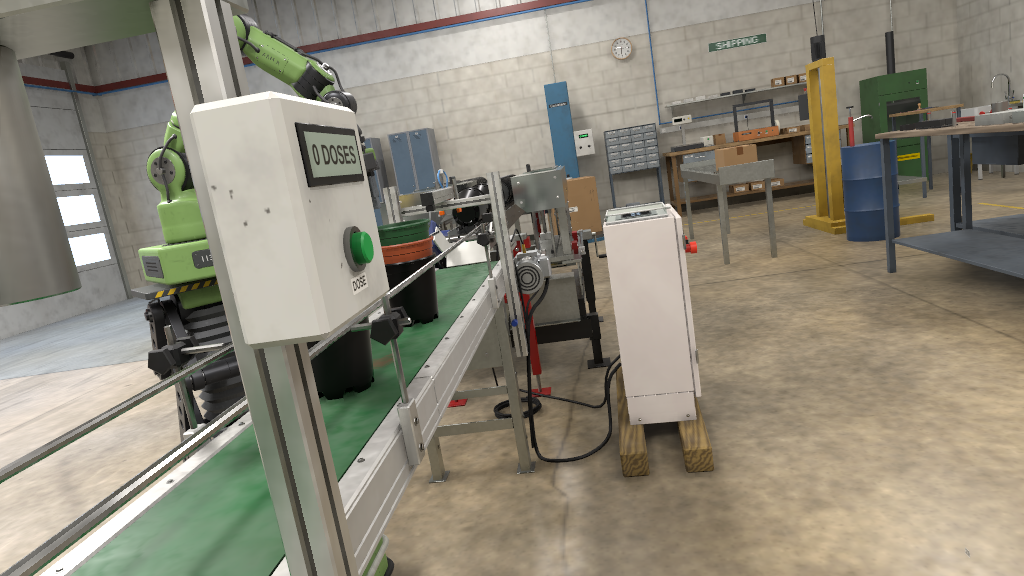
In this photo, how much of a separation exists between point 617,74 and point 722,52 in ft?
4.885

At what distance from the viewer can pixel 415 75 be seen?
31.887 feet

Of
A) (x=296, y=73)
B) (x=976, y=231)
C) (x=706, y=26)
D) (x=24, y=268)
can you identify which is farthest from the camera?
(x=706, y=26)

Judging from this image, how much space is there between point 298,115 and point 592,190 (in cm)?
801.7

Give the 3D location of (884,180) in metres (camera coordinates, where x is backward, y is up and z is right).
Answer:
(-4.162, 0.684, 2.371)

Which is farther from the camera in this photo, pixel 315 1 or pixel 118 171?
pixel 118 171

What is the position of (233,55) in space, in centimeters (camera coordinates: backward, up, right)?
(-47.5, 16.9, -20.2)

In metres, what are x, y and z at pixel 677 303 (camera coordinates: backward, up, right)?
(-2.250, -0.053, 0.569)

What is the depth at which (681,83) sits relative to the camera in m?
9.390

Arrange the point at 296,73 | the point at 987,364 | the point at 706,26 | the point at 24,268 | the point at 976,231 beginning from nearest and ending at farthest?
the point at 24,268, the point at 296,73, the point at 987,364, the point at 976,231, the point at 706,26

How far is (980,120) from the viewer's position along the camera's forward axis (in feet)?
10.393

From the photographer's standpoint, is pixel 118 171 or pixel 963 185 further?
pixel 118 171

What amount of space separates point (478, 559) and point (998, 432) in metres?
1.691

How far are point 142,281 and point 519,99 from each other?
6.790 metres

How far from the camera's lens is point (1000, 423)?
213.9 cm

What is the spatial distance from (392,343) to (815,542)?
1359mm

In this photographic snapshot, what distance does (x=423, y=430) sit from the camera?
1043 millimetres

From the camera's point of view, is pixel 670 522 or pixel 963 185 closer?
pixel 670 522

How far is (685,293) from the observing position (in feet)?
7.354

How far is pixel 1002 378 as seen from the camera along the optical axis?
246.6 centimetres

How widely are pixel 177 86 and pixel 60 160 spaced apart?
10889 millimetres

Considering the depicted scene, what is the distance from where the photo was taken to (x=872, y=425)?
2266mm

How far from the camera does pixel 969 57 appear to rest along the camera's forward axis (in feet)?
28.689
